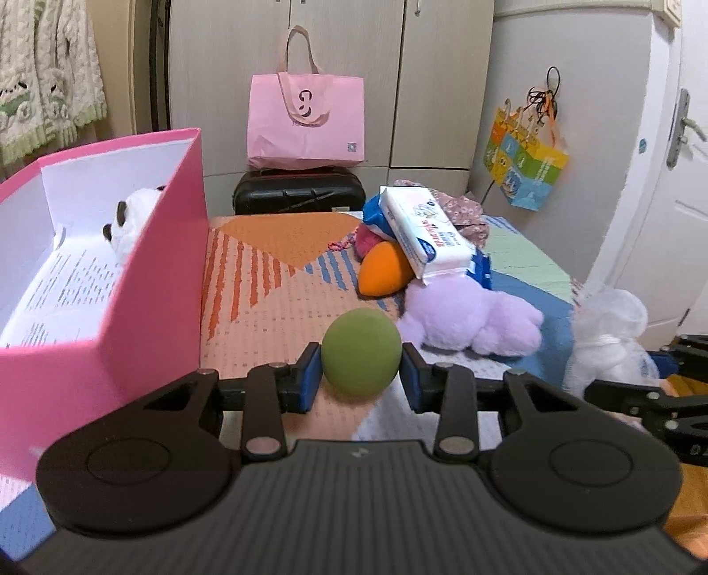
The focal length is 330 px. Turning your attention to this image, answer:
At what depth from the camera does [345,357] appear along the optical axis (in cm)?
13.1

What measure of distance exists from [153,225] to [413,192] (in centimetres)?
19.4

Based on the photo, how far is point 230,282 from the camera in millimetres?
256

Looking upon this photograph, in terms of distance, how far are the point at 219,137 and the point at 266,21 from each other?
370mm

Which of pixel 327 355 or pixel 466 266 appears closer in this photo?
pixel 327 355

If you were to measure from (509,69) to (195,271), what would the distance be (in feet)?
3.70

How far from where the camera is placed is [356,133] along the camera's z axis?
2.699ft

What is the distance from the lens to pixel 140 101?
0.80m

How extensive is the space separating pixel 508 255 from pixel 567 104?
665 mm

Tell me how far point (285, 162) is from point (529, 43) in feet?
2.78

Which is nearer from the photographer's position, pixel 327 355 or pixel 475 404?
pixel 475 404

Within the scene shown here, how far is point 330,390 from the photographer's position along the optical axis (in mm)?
183

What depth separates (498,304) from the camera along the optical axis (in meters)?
0.20

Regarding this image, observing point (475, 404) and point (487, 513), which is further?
point (475, 404)

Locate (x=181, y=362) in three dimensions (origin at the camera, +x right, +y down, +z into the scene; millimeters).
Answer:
(-83, 42, 136)

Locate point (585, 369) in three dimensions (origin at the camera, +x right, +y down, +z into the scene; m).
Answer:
(0.137, 0.058, 0.157)

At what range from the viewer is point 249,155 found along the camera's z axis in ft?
2.51

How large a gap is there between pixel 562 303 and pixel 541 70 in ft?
2.78

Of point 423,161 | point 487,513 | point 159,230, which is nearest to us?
point 487,513

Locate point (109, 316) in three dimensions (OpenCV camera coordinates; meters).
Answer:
(-0.064, 0.011, 0.067)

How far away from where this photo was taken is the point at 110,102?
0.73 metres

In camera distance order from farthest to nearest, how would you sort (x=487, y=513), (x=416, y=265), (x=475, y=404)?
1. (x=416, y=265)
2. (x=475, y=404)
3. (x=487, y=513)

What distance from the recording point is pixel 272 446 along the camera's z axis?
0.06m
